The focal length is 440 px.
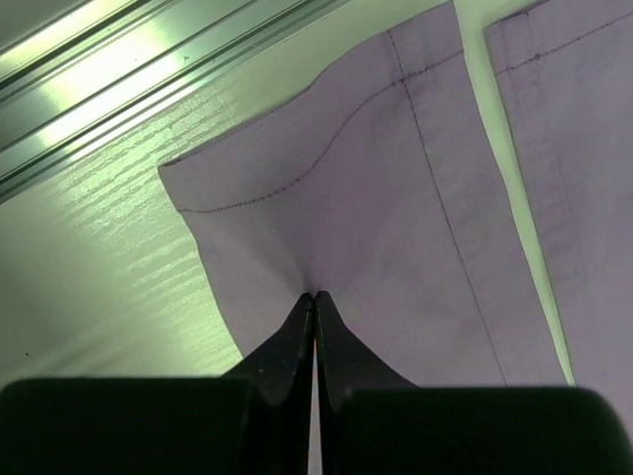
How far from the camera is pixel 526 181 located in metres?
0.198

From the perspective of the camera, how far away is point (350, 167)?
0.181 metres

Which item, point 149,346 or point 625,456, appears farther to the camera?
point 149,346

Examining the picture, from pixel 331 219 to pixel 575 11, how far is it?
0.427 ft

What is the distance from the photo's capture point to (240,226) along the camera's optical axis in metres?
0.181

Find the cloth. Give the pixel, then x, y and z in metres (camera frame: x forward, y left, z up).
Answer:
[400,199], at (0.190, -0.036, 0.016)

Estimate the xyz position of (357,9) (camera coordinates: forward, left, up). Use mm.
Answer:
(171, -16, 88)

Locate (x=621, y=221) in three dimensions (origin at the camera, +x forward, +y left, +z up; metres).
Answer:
(0.210, -0.145, 0.008)

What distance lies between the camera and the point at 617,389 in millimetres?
239

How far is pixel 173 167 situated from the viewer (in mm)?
178

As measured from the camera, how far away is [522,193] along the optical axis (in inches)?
7.85

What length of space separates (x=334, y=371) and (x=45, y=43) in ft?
0.579

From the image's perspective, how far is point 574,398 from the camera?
3.4 centimetres

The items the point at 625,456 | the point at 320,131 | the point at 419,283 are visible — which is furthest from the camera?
the point at 419,283

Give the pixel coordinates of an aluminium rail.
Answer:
[118,52]

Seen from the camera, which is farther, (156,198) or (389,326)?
(389,326)

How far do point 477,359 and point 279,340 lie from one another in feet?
0.512

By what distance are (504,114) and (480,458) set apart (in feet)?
0.607

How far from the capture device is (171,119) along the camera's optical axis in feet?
0.569
